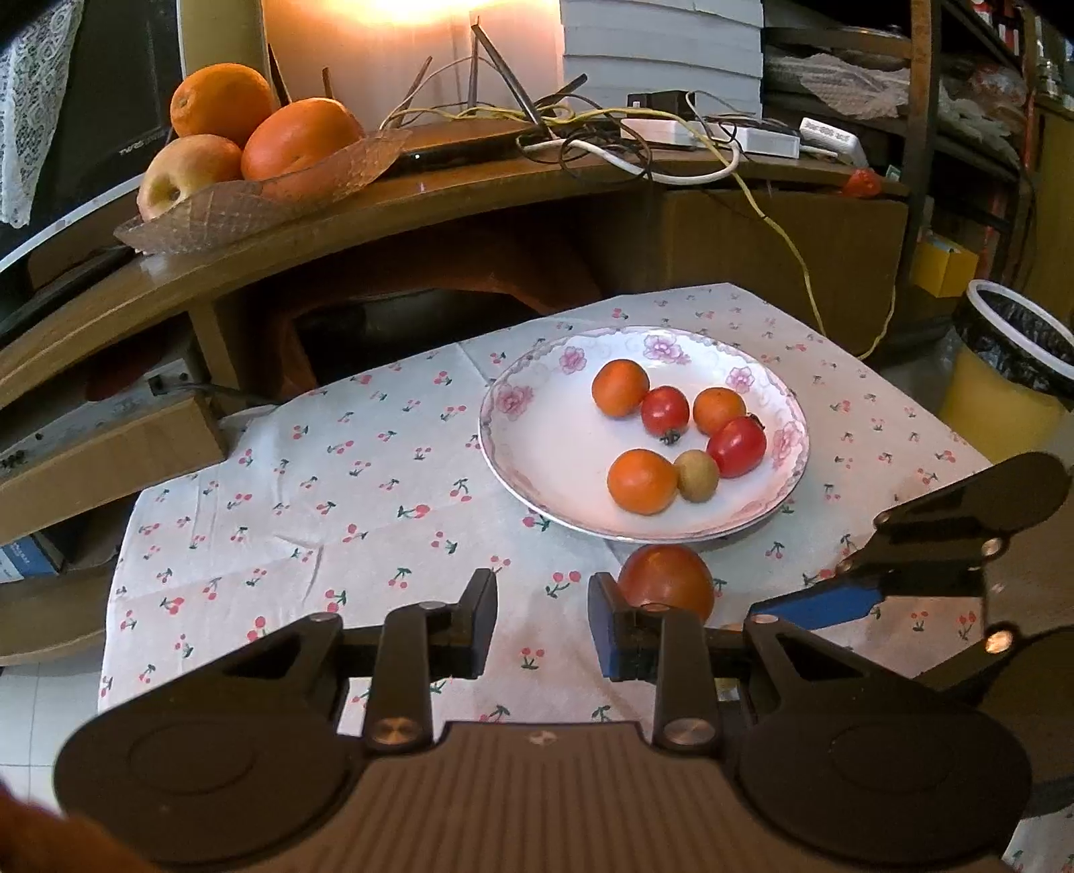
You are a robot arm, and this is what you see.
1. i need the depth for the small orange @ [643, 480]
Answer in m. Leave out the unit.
0.234
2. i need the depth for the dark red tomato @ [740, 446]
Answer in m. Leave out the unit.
0.247
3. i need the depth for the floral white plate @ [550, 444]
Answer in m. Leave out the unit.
0.288
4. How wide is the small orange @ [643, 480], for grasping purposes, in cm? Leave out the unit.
3.5
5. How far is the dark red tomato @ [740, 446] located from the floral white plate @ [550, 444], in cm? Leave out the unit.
10.7
